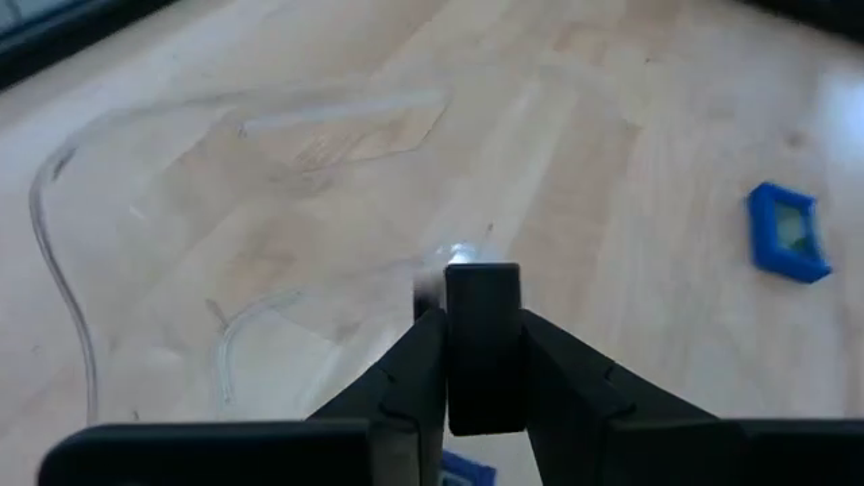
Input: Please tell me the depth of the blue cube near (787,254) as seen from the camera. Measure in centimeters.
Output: 25.4
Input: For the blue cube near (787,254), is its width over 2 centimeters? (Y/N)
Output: Y
